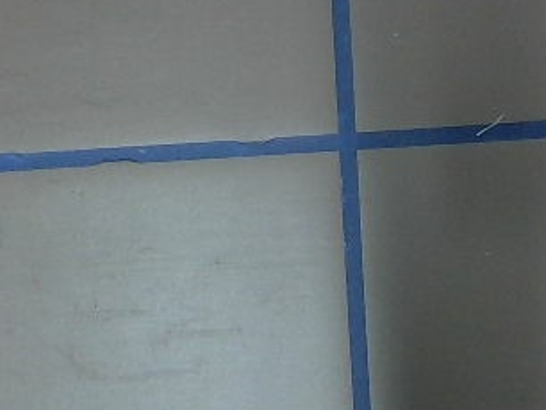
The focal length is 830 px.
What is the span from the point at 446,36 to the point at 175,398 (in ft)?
0.852

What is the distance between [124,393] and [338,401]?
0.126 metres

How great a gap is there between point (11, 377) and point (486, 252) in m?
0.287

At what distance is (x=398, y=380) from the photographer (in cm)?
47.2

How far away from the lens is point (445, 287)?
1.528 feet

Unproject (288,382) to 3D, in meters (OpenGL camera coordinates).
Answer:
(0.009, -0.103, -0.479)

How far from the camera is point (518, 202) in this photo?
45.8 centimetres

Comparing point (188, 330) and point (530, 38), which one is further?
point (188, 330)

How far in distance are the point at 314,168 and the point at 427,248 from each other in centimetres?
7.8

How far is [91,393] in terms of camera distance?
491mm

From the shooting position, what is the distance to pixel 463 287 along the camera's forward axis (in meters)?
0.465

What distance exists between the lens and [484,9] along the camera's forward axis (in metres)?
0.452

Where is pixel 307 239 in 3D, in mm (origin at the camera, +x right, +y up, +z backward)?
(20, -20, -471)

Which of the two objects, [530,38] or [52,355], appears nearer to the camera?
[530,38]

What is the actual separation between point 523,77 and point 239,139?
16.2 centimetres

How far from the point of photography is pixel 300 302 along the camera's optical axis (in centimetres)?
47.5

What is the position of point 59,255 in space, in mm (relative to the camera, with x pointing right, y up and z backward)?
(-124, -30, -487)

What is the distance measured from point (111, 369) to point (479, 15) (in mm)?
293

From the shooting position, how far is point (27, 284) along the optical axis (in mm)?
490

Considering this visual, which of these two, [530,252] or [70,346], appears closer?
[530,252]

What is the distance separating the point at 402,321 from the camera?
0.470m
